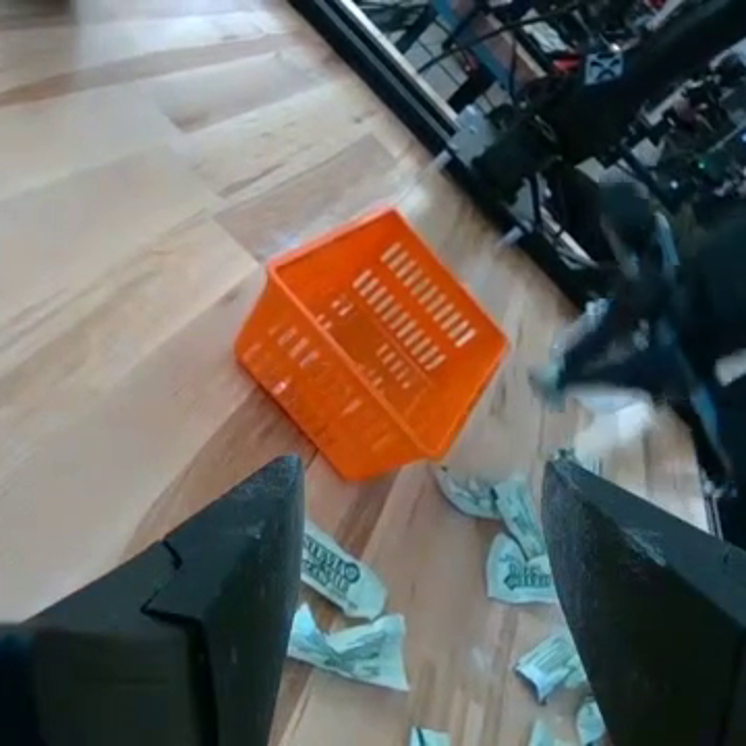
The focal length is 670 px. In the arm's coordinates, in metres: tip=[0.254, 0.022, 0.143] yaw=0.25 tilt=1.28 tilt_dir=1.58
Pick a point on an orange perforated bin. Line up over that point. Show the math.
Orange perforated bin: at (371, 342)
Spot straight below the gripper: below the picture
Offset right in the picture ~ 0.100 m
Offset up in the picture ~ 0.259 m
Picture right, in the arm's axes = (cos(yaw), sin(yaw)) = (cos(0.25), sin(0.25)) = (0.969, 0.247)
Picture up, in the arm's axes = (-sin(yaw), cos(yaw)) = (-0.247, 0.969)
Move = offset right * picture right + offset up * picture up = 0.100 * (0.969, 0.247) + 0.259 * (-0.247, 0.969) = (0.033, 0.276) m
New position = tip + move = (0.254, 0.022) + (0.033, 0.276) = (0.287, 0.298) m
Length of the move = sqrt(0.033**2 + 0.276**2) = 0.278 m
Lined up to begin with (within 0.02 m)? 0.278 >= 0.02, so no
